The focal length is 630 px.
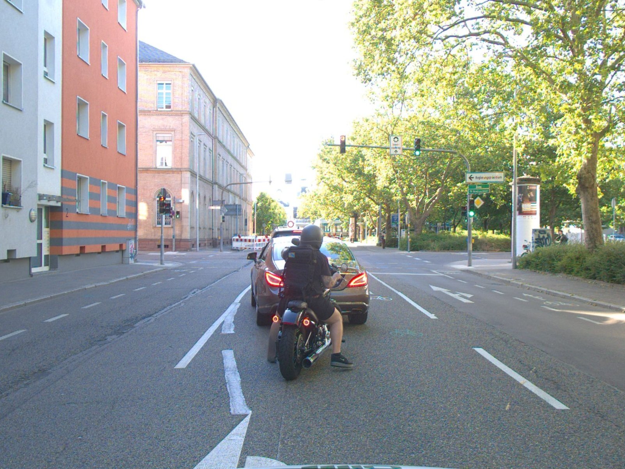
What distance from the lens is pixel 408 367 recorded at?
24.0 feet

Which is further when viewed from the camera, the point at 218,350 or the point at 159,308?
the point at 159,308

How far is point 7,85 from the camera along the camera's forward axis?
18.7m

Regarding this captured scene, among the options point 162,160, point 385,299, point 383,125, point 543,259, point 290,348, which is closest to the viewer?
point 290,348

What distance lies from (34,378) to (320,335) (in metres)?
3.18

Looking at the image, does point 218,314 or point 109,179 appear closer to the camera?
point 218,314

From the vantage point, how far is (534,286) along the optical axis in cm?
1908

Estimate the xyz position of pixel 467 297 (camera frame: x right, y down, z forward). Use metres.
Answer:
(3.83, 1.48, 15.60)

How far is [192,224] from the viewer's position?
50.6 m

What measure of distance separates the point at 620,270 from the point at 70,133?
60.6ft

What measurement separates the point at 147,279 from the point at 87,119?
707 cm

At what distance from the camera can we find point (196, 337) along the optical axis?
937 centimetres

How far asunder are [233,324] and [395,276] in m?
13.0

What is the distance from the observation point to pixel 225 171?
67431 mm

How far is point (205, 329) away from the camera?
10.1m

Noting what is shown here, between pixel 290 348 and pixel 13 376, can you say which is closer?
pixel 290 348

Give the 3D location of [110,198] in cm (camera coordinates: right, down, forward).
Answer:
(-869, -148, 2718)

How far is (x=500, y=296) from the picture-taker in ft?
52.2

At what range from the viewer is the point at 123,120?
29.0 meters

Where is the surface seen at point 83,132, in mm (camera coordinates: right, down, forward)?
(-8864, -3755, 24473)

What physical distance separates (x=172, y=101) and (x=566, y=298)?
38.1 metres

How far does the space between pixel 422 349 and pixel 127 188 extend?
23784mm

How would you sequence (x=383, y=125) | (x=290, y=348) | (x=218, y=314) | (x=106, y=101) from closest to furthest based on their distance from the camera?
(x=290, y=348)
(x=218, y=314)
(x=106, y=101)
(x=383, y=125)
